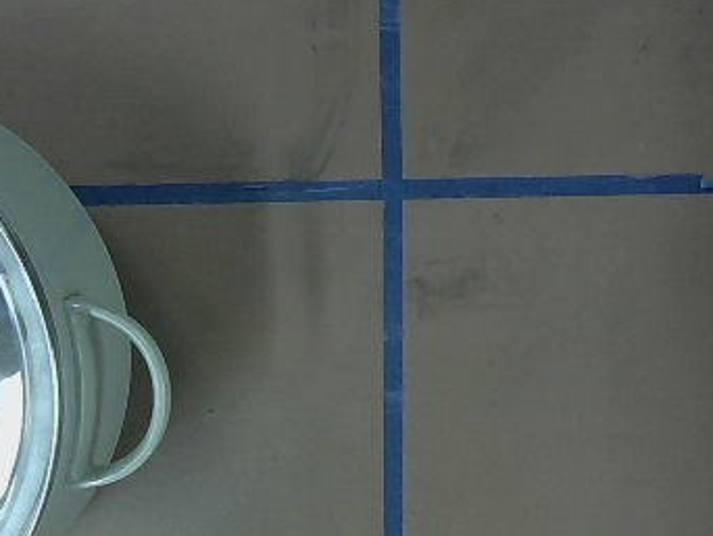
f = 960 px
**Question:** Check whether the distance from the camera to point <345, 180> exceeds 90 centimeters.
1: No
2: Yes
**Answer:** 1

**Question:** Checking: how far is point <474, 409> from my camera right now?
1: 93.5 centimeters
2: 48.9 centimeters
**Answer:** 2

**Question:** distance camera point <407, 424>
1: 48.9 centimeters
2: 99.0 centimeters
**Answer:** 1

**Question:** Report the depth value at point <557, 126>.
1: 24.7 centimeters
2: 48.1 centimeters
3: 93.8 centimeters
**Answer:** 2

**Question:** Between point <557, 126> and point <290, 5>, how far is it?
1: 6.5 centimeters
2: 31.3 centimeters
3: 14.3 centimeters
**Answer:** 3

